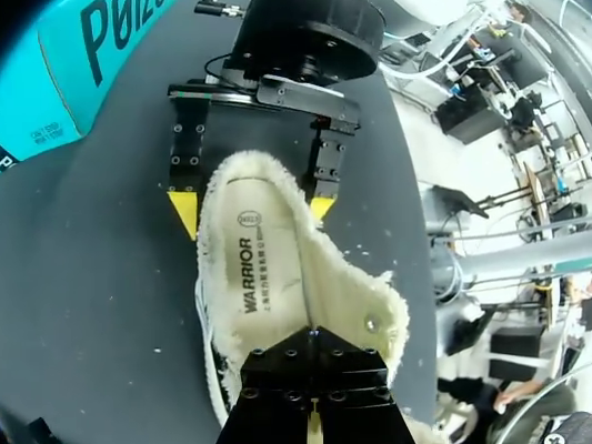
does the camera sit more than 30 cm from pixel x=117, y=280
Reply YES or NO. NO
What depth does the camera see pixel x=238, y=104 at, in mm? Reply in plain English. The camera is separated from pixel x=238, y=104 by 141 mm.
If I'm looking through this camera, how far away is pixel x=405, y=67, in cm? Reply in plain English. Pixel x=405, y=67 has a depth from the camera of 135.4 cm.
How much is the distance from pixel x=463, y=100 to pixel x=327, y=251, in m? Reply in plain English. The straight-line distance between pixel x=463, y=100 and pixel x=327, y=251 is 2.126 m.
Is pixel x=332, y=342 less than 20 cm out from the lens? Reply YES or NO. YES
